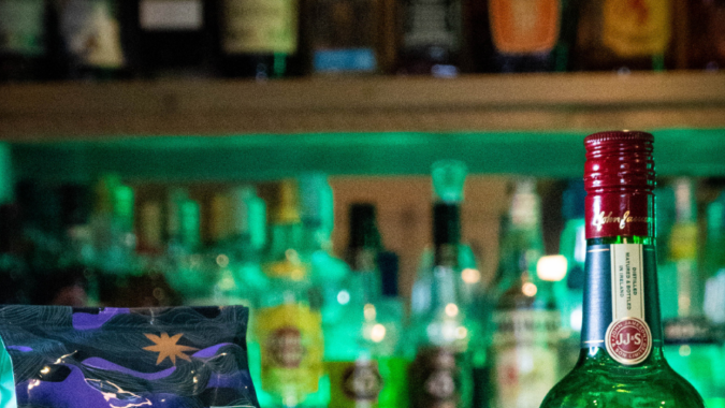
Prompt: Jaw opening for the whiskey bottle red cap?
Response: about 2.9 cm

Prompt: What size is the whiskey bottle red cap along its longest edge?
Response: about 4.5 cm

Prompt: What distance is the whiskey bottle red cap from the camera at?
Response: about 68.7 cm

